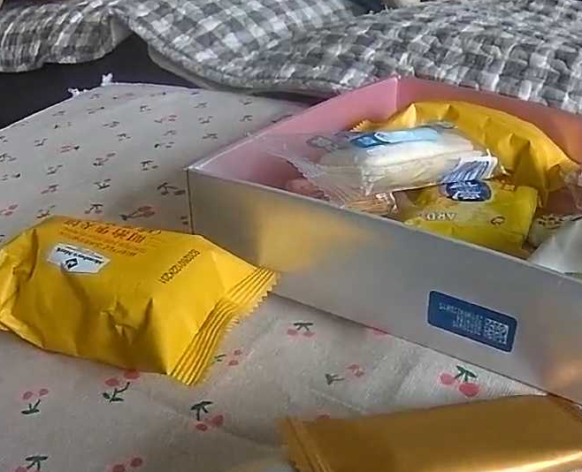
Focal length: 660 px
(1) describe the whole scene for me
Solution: An open silver-grey box with a pink inside sits on a pale cloth printed with cherries, holding several wrapped packets. A yellow packet lies to the left of the box and a shiny gold item is partly in view at the bottom right. Grey-and-white checked quilted fabric runs across the back.
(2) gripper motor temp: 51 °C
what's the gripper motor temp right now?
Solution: 51 °C
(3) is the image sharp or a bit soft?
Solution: A bit soft, small text is hard to read
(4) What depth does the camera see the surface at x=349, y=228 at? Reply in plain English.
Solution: 9in.
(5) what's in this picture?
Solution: An open box of wrapped snacks on a cherry-print cloth, with a yellow packet and a gold-coloured item lying outside it.
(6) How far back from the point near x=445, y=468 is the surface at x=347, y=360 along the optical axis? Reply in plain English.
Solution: 3in more distance.
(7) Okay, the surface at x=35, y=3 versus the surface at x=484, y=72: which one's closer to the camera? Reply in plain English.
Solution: Closer: the surface at x=484, y=72
